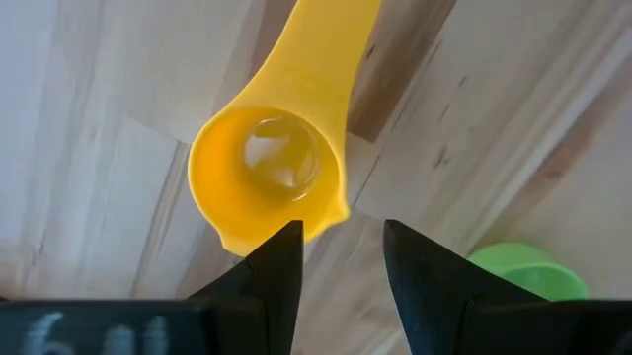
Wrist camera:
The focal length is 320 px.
Would a leftward swipe starting at the yellow cup at (269,174), as seen by the camera, head toward the green cup at (516,261)? no
If the gripper were directly over the green cup at (516,261) but should be over the yellow cup at (269,174), which way should it shift to correct the error, left or right? left
